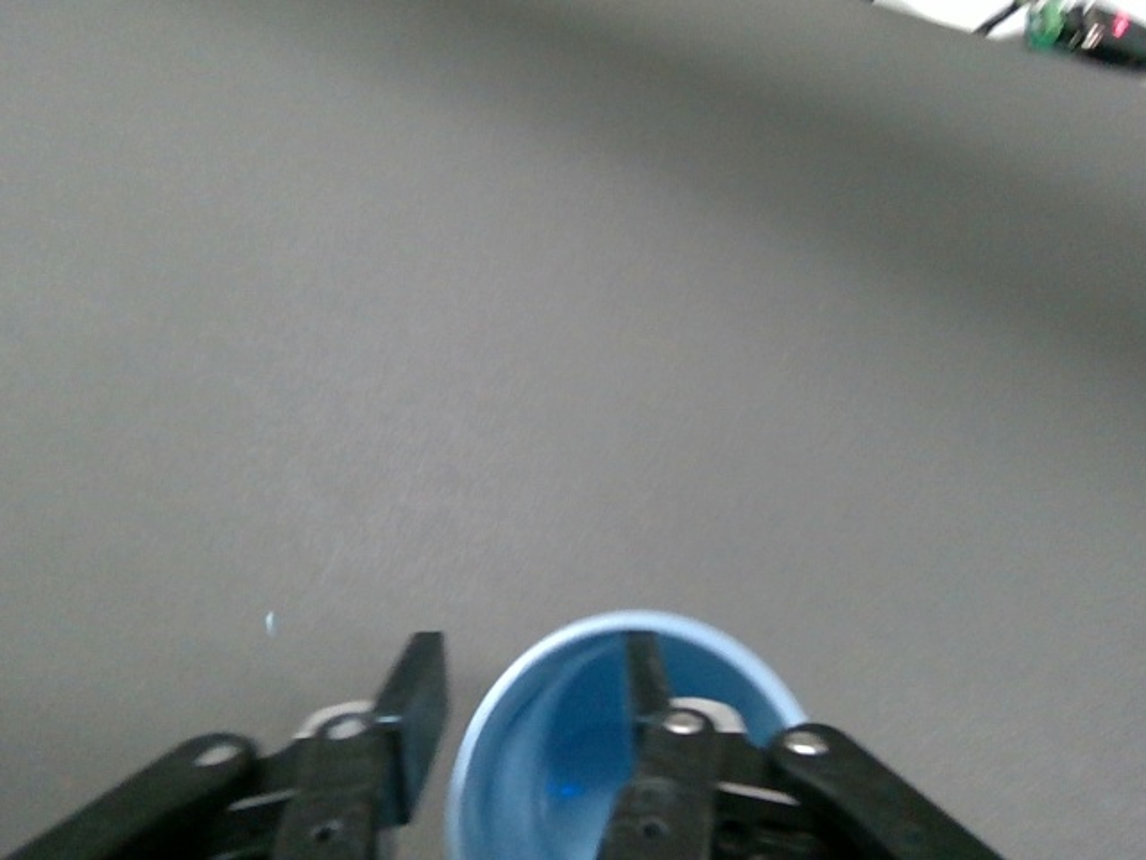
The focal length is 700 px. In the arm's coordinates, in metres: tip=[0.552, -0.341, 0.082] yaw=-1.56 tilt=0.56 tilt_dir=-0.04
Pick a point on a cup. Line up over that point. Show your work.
Cup: at (543, 765)
Going straight down, the gripper lands at: (536, 705)
Offset right in the image: about 0.002 m
Offset up in the image: about -0.014 m
Image right, in the arm's axes = (cos(yaw), sin(yaw)) = (cos(-1.56), sin(-1.56)) = (0.011, -1.000)
Image up, in the arm's axes = (-sin(yaw), cos(yaw)) = (1.000, 0.011)
Move = offset right * image right + offset up * image up = 0.002 * (0.011, -1.000) + (-0.014) * (1.000, 0.011) = (-0.014, -0.002) m
Target = tip + move = (0.552, -0.341) + (-0.014, -0.002) = (0.538, -0.343) m
Length of the move = sqrt((-0.014)^2 + (-0.002)^2) = 0.014 m
Lined up already (within 0.02 m)? 0.014 < 0.02, so yes
